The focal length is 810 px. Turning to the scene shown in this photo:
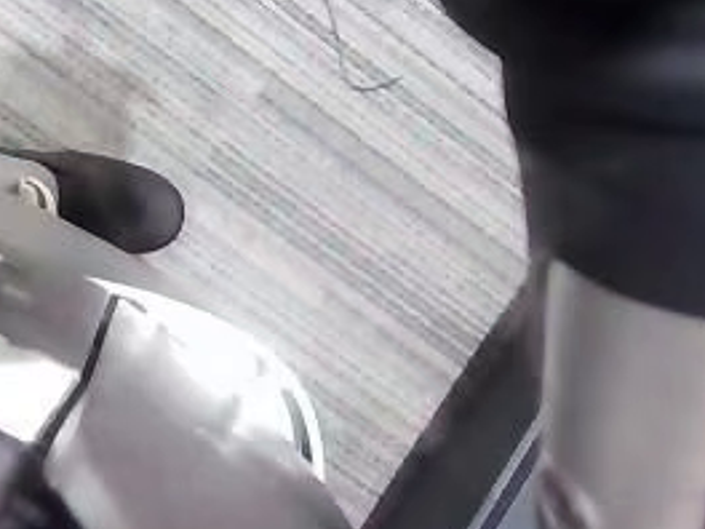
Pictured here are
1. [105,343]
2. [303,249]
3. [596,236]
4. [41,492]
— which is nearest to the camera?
[596,236]

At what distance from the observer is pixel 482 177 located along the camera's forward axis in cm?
60.9

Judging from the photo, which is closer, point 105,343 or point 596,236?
point 596,236

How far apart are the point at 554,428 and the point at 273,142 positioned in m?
0.491

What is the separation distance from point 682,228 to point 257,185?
50.8cm

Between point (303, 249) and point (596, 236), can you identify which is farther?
point (303, 249)

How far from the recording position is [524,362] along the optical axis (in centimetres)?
60.8

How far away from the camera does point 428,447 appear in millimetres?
621

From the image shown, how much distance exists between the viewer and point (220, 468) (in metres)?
0.133

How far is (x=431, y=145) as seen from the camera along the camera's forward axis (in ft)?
1.959

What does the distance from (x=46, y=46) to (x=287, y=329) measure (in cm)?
26.0

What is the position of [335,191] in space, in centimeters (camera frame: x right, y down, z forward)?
(-1.3, -5.4, 58.3)

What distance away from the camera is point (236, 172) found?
0.564 m

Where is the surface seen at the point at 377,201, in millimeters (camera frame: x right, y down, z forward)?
(18, -47, 592)

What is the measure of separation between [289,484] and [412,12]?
498 mm

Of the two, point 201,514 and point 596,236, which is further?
point 201,514

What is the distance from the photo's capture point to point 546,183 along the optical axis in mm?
77

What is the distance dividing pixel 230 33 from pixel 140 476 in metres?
0.474

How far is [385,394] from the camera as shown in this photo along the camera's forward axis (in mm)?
609

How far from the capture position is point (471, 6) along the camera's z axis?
7.1 centimetres

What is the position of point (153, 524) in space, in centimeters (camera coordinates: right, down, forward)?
(-2.8, 3.6, 11.6)

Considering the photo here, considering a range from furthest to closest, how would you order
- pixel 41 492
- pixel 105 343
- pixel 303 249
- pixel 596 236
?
pixel 303 249 > pixel 105 343 > pixel 41 492 > pixel 596 236
